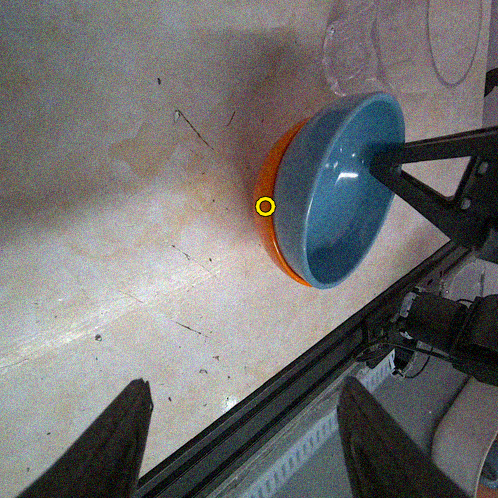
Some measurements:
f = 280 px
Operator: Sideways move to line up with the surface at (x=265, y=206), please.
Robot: Right: 0.018 metres
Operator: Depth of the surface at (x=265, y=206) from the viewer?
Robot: 0.177 metres
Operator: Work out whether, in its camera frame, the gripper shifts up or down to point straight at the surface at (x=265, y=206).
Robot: Up
